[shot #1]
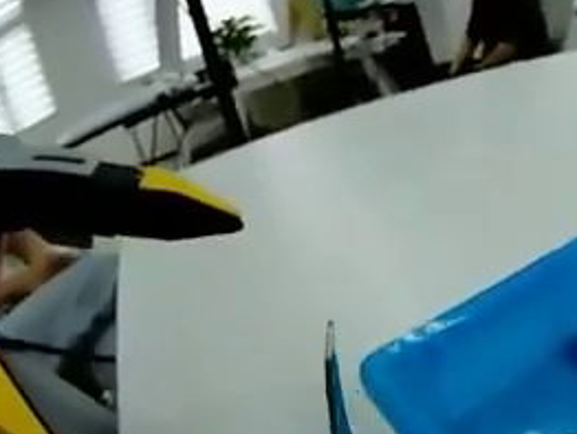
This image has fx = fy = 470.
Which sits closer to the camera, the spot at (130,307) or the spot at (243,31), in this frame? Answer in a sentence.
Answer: When the spot at (130,307) and the spot at (243,31) are compared by distance to the camera, the closer is the spot at (130,307).
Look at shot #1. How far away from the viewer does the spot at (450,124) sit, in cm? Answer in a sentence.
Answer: From where the picture was taken, the spot at (450,124) is about 53.2cm away.
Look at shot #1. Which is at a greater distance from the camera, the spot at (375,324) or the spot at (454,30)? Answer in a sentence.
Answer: Of the pair the spot at (375,324) and the spot at (454,30), the one farther out is the spot at (454,30).
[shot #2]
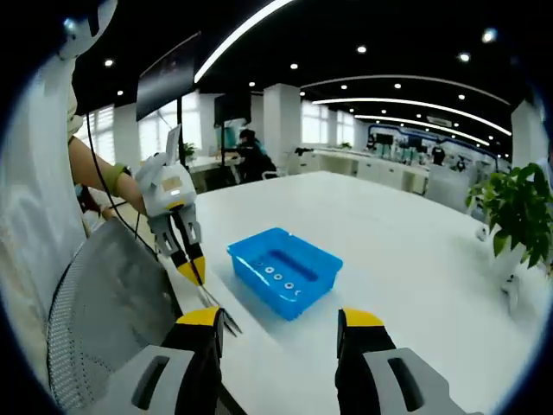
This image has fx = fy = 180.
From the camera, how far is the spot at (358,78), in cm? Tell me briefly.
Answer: The spot at (358,78) sits 261.8cm from the camera.
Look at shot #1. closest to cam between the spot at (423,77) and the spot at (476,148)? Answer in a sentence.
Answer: Depth-wise, of the spot at (423,77) and the spot at (476,148), the nearer is the spot at (476,148).
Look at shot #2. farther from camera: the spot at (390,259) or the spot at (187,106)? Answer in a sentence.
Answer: Ranking the spot at (390,259) and the spot at (187,106) by depth, the farther comes out as the spot at (187,106).
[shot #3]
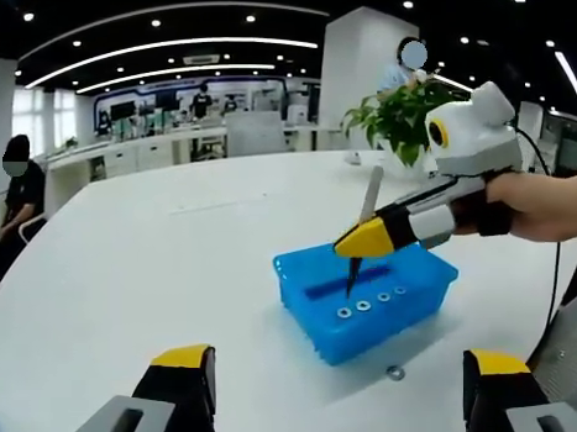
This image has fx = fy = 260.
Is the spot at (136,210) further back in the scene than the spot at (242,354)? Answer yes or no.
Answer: Yes.
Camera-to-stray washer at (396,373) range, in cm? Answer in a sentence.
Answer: In this image, the depth of the stray washer at (396,373) is roughly 18.2cm.
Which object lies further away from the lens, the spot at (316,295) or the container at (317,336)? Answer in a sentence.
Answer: Comparing the spot at (316,295) with the container at (317,336), the object at greater depth is the spot at (316,295).
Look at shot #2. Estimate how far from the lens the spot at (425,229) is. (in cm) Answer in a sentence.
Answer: The camera sees the spot at (425,229) at a depth of 46.8cm.
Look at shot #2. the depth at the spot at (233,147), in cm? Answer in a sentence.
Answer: Seen from the camera, the spot at (233,147) lies at a depth of 181.6cm.
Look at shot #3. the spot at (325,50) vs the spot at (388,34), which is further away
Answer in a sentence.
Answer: Comparing the spot at (388,34) and the spot at (325,50), the more distant object is the spot at (325,50).
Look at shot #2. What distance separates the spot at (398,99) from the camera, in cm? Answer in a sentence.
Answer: Looking through the camera, the spot at (398,99) is about 305.2cm away.
